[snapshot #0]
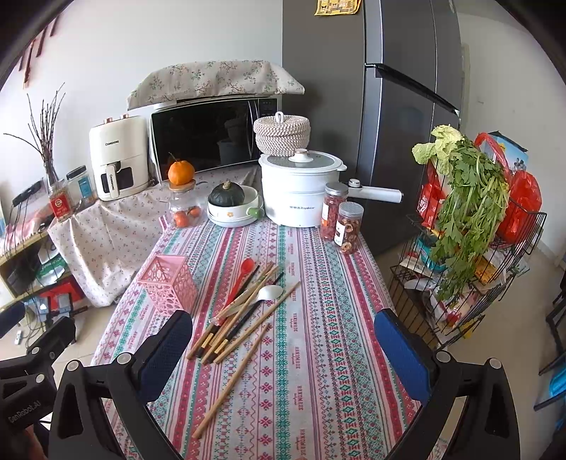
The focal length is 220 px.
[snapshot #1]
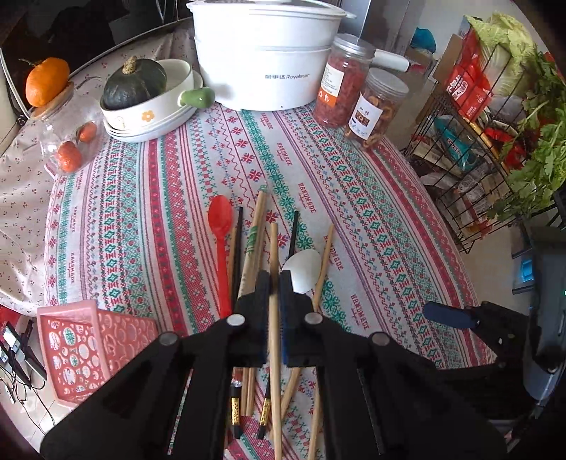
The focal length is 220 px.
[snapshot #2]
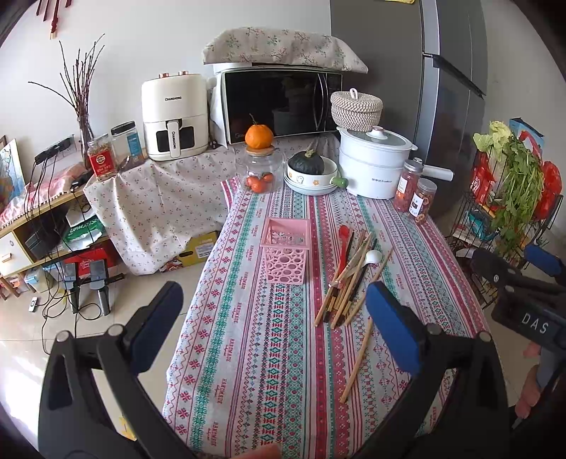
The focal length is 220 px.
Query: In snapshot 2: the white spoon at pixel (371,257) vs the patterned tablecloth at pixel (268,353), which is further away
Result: the white spoon
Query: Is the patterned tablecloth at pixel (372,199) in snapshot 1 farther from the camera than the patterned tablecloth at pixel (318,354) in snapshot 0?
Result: no
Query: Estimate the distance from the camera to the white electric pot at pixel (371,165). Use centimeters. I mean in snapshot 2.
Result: roughly 52.8 cm
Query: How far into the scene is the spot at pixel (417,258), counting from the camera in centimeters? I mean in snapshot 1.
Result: roughly 22.5 cm
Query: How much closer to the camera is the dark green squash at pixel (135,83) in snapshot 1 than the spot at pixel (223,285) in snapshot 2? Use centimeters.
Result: 18.9 cm
